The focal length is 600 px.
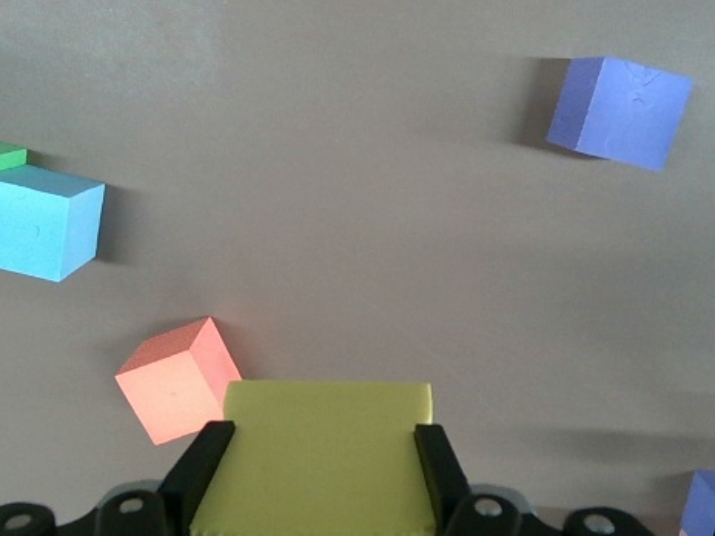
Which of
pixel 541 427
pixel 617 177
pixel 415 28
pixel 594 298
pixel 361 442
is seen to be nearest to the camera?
pixel 361 442

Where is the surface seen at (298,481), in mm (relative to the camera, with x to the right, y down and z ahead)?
(-14, 49, 140)

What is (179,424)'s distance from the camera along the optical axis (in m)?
0.436

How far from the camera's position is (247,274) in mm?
465

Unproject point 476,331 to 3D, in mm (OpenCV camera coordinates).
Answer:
(96, 51, 482)

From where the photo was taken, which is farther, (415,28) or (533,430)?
(533,430)

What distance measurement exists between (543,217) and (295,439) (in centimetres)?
35.0

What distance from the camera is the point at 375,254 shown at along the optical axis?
0.461 metres

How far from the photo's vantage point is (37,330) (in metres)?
0.478

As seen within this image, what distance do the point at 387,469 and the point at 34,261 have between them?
33.9 cm

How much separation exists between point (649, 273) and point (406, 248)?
195 mm

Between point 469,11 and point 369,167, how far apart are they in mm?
129

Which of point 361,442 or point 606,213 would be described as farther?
point 606,213

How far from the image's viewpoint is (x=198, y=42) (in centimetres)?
41.2

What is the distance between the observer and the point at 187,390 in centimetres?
42.7

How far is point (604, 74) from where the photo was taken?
36.5cm

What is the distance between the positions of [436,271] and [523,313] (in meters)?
0.079

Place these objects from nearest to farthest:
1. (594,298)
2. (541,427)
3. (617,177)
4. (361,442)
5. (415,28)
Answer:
(361,442) → (415,28) → (617,177) → (594,298) → (541,427)

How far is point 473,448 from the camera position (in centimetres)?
51.6

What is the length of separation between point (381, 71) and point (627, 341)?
0.294 m

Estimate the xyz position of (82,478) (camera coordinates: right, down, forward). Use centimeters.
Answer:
(-23.8, 18.2, 52.0)

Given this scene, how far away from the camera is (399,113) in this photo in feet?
1.408

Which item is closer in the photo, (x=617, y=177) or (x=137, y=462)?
(x=617, y=177)
